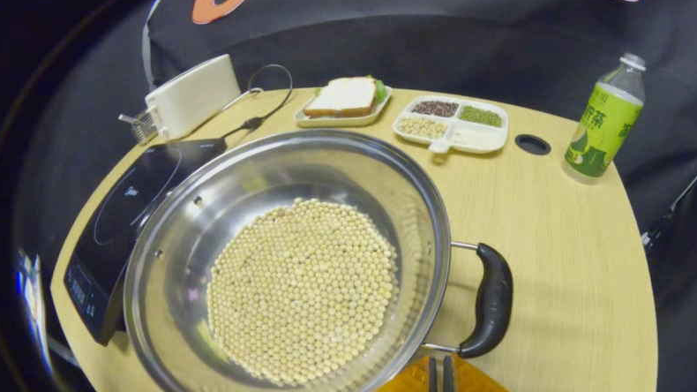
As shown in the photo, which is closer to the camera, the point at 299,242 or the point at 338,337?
the point at 338,337

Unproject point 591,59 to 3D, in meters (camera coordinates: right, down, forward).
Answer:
(0.454, -0.377, 0.375)

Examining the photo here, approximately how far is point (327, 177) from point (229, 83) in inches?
22.70

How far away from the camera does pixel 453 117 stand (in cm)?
38.9

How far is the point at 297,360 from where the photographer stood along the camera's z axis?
0.176m

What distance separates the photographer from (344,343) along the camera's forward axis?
0.180m

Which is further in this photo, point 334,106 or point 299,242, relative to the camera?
point 334,106

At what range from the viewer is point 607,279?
0.550ft

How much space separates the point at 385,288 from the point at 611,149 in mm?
309

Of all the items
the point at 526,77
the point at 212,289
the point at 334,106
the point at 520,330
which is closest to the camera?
the point at 520,330

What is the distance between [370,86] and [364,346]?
457 millimetres

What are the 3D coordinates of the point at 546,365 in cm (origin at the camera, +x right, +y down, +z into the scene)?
(13.7, 13.7, 13.2)

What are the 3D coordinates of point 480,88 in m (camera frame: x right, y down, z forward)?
(0.274, -0.295, 0.565)

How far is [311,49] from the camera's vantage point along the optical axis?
2.112ft

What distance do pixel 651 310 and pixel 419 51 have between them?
67.3 cm

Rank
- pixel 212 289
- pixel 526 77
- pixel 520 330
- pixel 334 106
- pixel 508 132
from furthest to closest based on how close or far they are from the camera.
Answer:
pixel 526 77 > pixel 334 106 > pixel 508 132 > pixel 212 289 > pixel 520 330

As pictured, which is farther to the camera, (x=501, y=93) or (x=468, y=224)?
(x=501, y=93)

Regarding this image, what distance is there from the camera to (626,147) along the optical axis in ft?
1.411

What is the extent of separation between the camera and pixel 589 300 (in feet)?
0.522

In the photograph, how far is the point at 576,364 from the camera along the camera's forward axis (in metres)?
0.123

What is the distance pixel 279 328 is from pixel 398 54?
64.5 cm

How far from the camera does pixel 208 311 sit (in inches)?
8.74

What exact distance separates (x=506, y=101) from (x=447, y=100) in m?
0.223
